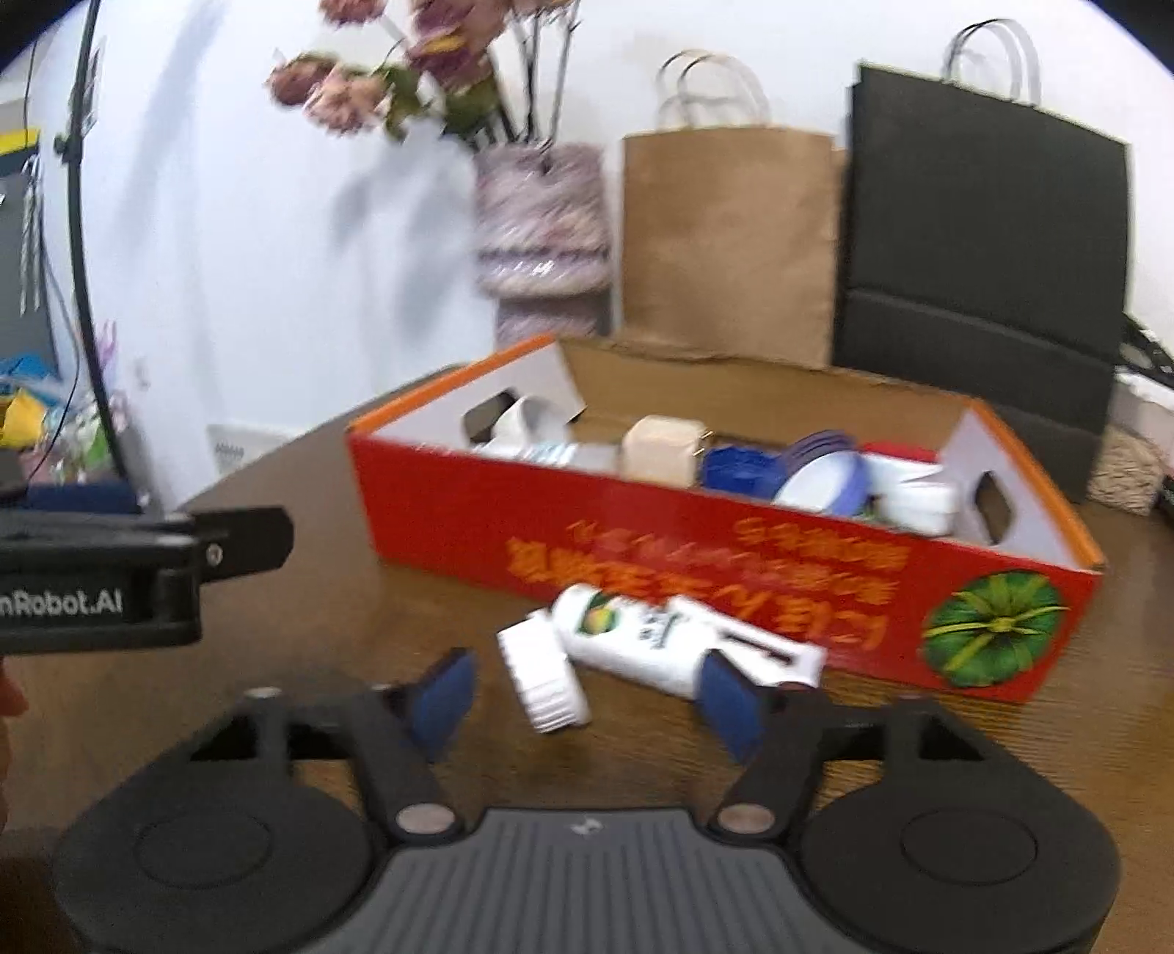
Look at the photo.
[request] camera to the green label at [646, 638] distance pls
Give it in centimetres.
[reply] Its depth is about 18.5 cm.
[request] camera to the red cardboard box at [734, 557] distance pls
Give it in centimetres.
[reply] Its depth is about 18.7 cm.
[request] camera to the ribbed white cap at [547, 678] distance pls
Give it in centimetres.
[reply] Its depth is about 15.8 cm.
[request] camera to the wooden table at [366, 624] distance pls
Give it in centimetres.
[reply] Its depth is about 22.6 cm.
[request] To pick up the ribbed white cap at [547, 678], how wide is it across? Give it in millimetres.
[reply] The ribbed white cap at [547, 678]: about 19 mm.
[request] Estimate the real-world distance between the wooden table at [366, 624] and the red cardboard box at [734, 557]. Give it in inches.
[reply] Best guess: 6.2 in.
